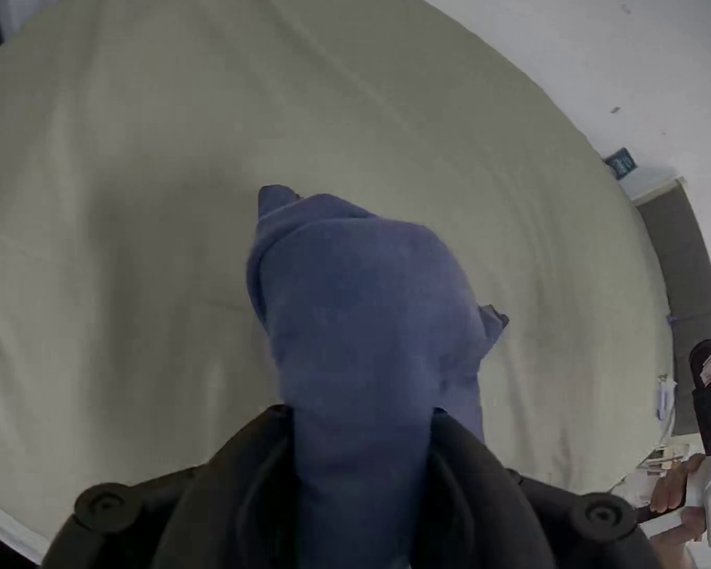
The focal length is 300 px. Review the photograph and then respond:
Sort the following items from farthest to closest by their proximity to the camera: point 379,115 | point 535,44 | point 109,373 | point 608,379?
point 535,44, point 608,379, point 379,115, point 109,373

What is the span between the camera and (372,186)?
9.62 inches

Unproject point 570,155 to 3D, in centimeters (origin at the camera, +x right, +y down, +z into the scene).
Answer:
(56.4, -33.4, 59.1)

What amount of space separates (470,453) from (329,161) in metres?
0.23

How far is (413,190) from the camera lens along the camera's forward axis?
0.871 feet

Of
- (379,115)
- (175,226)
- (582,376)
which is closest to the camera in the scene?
(175,226)

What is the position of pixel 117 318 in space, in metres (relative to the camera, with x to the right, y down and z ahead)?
(-0.134, 0.021, 0.132)

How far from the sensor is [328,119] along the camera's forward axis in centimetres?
24.5

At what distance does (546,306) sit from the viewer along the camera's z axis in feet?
1.06

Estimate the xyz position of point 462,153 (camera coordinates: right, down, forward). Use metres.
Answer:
(0.132, -0.161, 0.325)

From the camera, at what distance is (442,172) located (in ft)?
0.96

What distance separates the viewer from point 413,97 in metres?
0.32

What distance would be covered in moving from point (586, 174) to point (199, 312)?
923 mm

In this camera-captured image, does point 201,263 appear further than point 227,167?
No

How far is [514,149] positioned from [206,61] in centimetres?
45.2

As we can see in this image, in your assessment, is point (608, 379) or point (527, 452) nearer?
point (527, 452)

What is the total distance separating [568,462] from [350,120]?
50.9 centimetres

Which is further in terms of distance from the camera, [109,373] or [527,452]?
[527,452]

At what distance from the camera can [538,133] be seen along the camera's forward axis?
0.50 m

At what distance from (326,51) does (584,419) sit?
2.007ft

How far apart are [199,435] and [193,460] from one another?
0.02 metres

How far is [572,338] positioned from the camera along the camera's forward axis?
34.4 centimetres

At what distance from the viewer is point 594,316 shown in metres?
0.40
